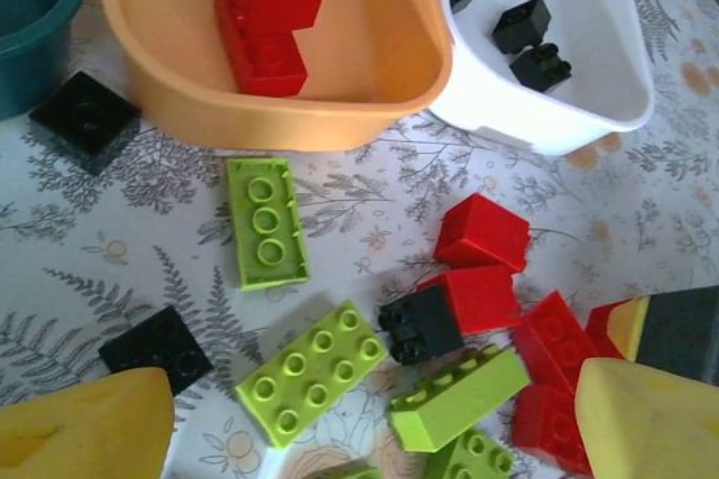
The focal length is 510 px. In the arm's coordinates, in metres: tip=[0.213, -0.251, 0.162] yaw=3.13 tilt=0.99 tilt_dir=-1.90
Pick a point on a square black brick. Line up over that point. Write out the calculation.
Square black brick: pixel (161, 342)
Where the gripper would land: (225, 428)
Error right in the picture ≈ -0.031 m
Error up in the picture ≈ 0.029 m
Picture right, in the arm's axes = (cos(yaw), sin(yaw)) = (cos(3.13), sin(3.13)) = (-1.000, 0.012)
Picture up, in the arm's axes = (-sin(yaw), cos(yaw)) = (-0.012, -1.000)
Move = error right * picture right + error up * picture up = -0.031 * (-1.000, 0.012) + 0.029 * (-0.012, -1.000) = (0.031, -0.029) m
Target = tip + move = (0.213, -0.251) + (0.031, -0.029) = (0.244, -0.280) m
Distance to move = sqrt(0.031^2 + (-0.029)^2) = 0.042 m
Lined up before moving (within 0.02 m)? 0.042 >= 0.02, so no
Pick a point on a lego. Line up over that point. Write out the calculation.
Lego: pixel (295, 388)
Where the gripper would land: (225, 428)
Error right in the picture ≈ 0.024 m
Error up in the picture ≈ 0.015 m
Picture right, in the arm's axes = (cos(yaw), sin(yaw)) = (cos(3.13), sin(3.13)) = (-1.000, 0.012)
Picture up, in the arm's axes = (-sin(yaw), cos(yaw)) = (-0.012, -1.000)
Move = error right * picture right + error up * picture up = 0.024 * (-1.000, 0.012) + 0.015 * (-0.012, -1.000) = (-0.024, -0.015) m
Target = tip + move = (0.213, -0.251) + (-0.024, -0.015) = (0.189, -0.266) m
Distance to move = sqrt((-0.024)^2 + (-0.015)^2) = 0.028 m
Lined up before moving (within 0.02 m)? 0.028 >= 0.02, so no
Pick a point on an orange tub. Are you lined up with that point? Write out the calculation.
Orange tub: pixel (376, 48)
Where the gripper would land: (225, 428)
Error right in the picture ≈ 0.065 m
Error up in the picture ≈ 0.216 m
Picture right, in the arm's axes = (cos(yaw), sin(yaw)) = (cos(3.13), sin(3.13)) = (-1.000, 0.012)
Picture up, in the arm's axes = (-sin(yaw), cos(yaw)) = (-0.012, -1.000)
Move = error right * picture right + error up * picture up = 0.065 * (-1.000, 0.012) + 0.216 * (-0.012, -1.000) = (-0.068, -0.215) m
Target = tip + move = (0.213, -0.251) + (-0.068, -0.215) = (0.145, -0.466) m
Distance to move = sqrt((-0.068)^2 + (-0.215)^2) = 0.225 m
Lined up (within 0.02 m)? 0.225 >= 0.02, so no
